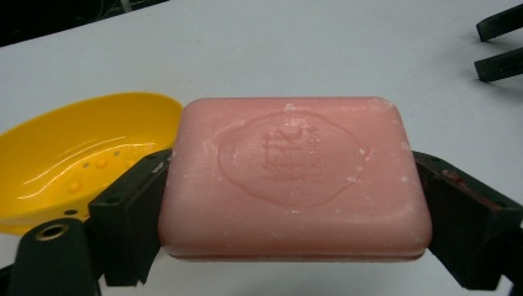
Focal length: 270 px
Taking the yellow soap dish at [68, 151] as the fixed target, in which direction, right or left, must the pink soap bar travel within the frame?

left

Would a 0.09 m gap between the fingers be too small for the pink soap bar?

no

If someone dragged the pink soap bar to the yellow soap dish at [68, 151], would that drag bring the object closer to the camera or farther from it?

farther

